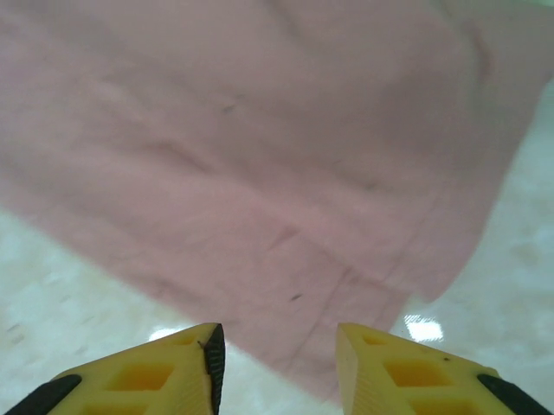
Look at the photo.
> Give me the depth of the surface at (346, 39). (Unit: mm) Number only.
167
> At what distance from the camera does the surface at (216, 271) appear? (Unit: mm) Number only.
198
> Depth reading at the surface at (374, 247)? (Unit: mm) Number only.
180
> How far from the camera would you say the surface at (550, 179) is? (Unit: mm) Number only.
161
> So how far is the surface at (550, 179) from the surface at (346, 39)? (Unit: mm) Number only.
119
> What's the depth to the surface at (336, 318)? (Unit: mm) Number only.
190
